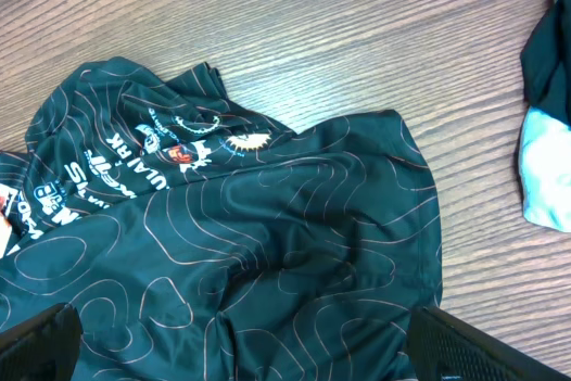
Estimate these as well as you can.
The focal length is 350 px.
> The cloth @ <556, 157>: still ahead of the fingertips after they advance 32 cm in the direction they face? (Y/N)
N
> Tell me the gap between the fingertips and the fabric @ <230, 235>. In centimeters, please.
21.6 cm
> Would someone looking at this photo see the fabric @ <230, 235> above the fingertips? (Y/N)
Y
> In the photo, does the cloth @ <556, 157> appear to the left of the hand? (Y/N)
N
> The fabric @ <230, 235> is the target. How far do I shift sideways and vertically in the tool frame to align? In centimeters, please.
left 1.2 cm, down 9.1 cm
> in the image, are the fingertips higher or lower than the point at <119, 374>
higher
